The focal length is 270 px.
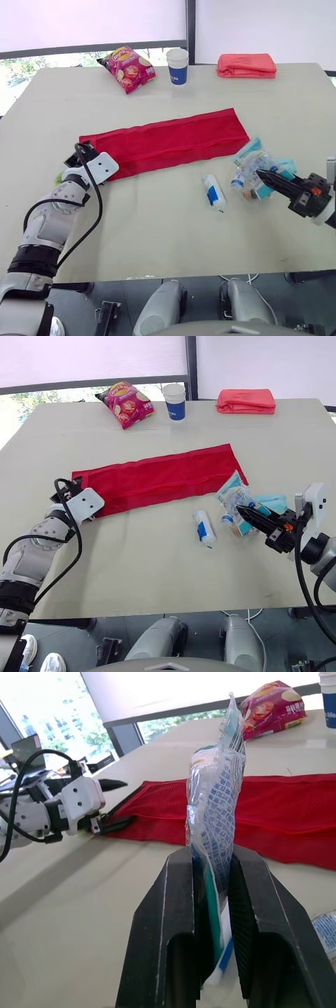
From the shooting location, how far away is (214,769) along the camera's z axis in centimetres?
7.8

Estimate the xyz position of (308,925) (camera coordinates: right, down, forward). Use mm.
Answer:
(32, 20, 61)

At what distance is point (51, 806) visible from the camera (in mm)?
413

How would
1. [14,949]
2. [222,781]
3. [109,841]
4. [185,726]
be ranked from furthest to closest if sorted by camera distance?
1. [185,726]
2. [109,841]
3. [14,949]
4. [222,781]

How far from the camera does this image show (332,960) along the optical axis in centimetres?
18.8

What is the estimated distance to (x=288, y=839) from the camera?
0.960 feet

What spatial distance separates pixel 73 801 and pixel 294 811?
0.988 ft

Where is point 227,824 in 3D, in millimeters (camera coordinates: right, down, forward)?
(17, -4, 77)

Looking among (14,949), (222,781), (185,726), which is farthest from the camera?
(185,726)

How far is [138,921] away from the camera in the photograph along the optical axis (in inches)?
2.55

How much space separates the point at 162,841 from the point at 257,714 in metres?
0.383

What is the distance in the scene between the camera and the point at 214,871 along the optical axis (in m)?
0.075

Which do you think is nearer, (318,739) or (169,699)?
(318,739)

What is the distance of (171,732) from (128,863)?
24.47 inches

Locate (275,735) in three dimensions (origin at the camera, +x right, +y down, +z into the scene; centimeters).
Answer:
(22.4, -21.7, 56.0)

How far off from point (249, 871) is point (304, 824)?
0.268 meters

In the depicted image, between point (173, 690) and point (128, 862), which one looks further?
point (173, 690)

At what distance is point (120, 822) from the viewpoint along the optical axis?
18.14 inches

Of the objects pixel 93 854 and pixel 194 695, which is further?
pixel 194 695

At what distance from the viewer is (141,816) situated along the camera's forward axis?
456 millimetres

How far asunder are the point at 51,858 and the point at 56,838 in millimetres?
61

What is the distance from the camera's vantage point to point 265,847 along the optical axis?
299 mm

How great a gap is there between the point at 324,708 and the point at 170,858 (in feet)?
1.753
